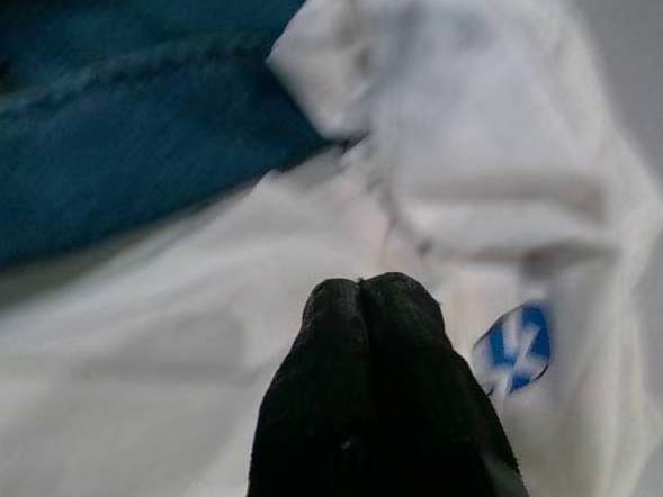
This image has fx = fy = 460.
The spot at (233, 9) is how far from the camera in mm? Number only.
186

So how far away from us is the spot at (415, 226) in this picture in mm? Number only.
170

distance camera the spot at (28, 177)
[mm] Number only.
146

please estimate depth for the spot at (526, 165)
[mm] Number only.
144

What's the straight distance from the spot at (415, 226) over to the spot at (28, 177) in mm? Number only.
133

